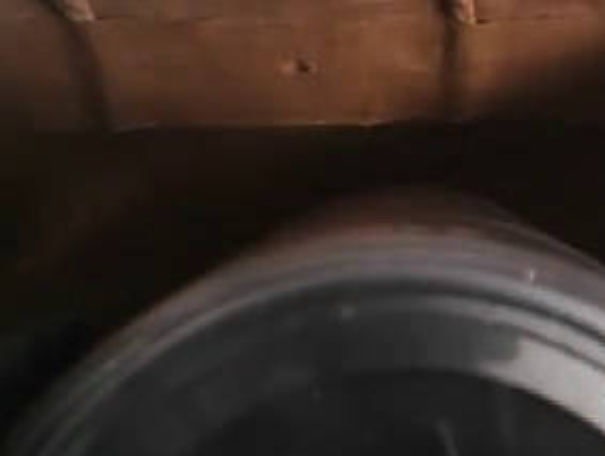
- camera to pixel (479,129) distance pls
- The camera is 23.2 cm from pixel (479,129).
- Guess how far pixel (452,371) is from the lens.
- Looks like 8.7 cm.
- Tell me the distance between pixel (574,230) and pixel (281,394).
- About 19.3 cm apart.
